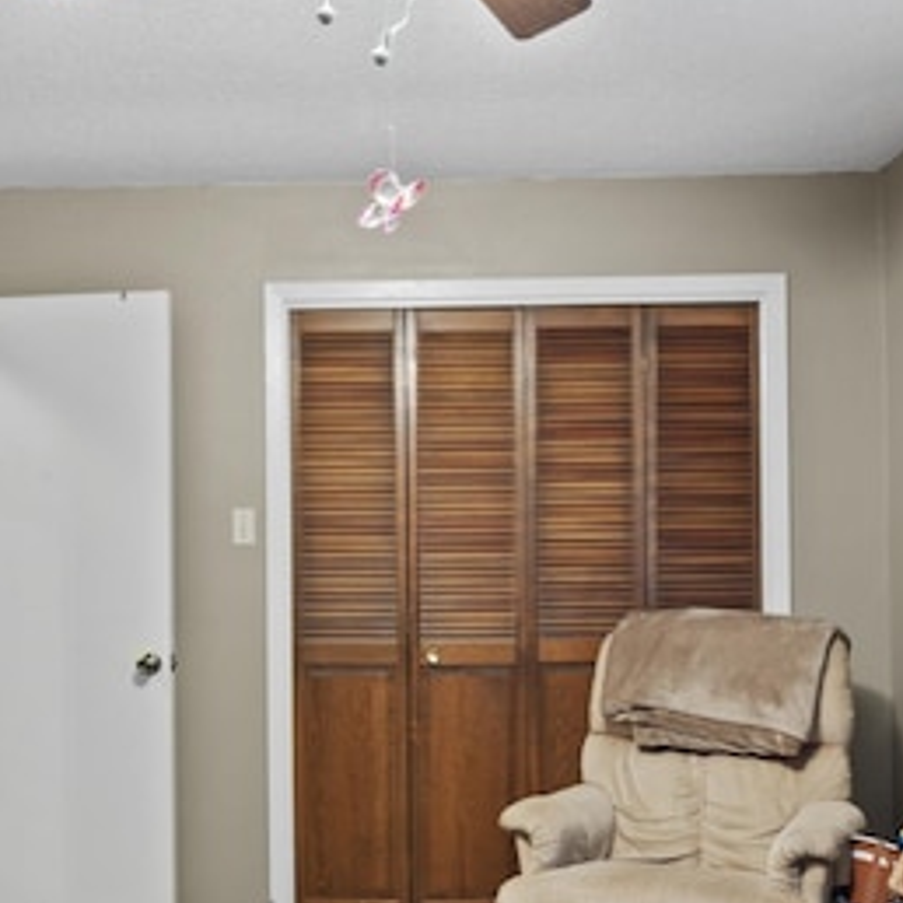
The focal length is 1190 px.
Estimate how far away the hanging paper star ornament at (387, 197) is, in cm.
260.2
